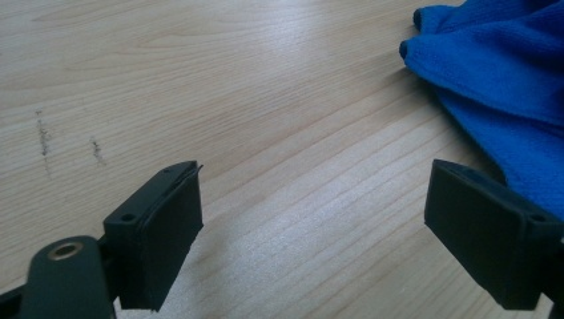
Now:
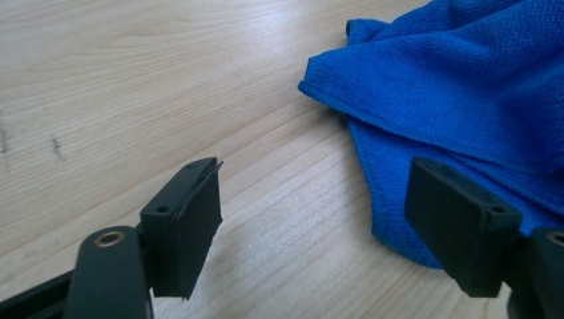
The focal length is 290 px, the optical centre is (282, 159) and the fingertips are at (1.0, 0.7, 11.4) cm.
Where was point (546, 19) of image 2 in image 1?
out of view
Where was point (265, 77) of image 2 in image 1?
[310, 83]
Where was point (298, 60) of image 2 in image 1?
[344, 65]
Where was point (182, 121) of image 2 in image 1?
[226, 127]
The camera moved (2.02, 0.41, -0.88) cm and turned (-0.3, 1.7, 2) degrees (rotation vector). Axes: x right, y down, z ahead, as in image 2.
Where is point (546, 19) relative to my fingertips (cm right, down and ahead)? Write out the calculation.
Same point in image 1: out of view, so can't triangulate
Depth ~ 12.6 cm
Right of the camera = (x - centre x) * depth / focal length = (546 - 282) * 12.6 / 290 = 11.5 cm
Down from the camera = (y - centre y) * depth / focal length = (19 - 159) * 12.6 / 290 = -6.1 cm
From the fingertips = (right, down, depth) - fingertips = (11.5, -6.1, 12.6) - (1.0, 0.7, 11.4) = (10.5, -6.8, 1.2) cm
Between the fingers? no
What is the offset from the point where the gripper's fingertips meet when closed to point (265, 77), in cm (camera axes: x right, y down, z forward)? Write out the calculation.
Same point in image 1: (310, 83)
Lens distortion: small
Without the rotation = (310, 83) rotated by (0.3, -1.7, -2) degrees = (299, 81)
Shift in x = 299 - 265 = 34 px
Pixels from centre = 299 - 282 = 17 px
Depth = (focal length * move right - pixels from centre * move ahead) / shift = (290 * 2.02 - 17 * (-0.88)) / 34 = (585.8 - (-14.96)) / 34 = 600.76 / 34 = 17.7 cm
Right of the camera = (x - centre x) * depth / focal length = (265 - 282) * 17.7 / 290 = -1.0 cm
Down from the camera = (y - centre y) * depth / focal length = (77 - 159) * 17.7 / 290 = -5.0 cm
From the fingertips = (right, down, depth) - fingertips = (-1.0, -5.0, 17.7) - (1.0, 0.7, 11.4) = (-2.0, -5.7, 6.3) cm
Between the fingers? no
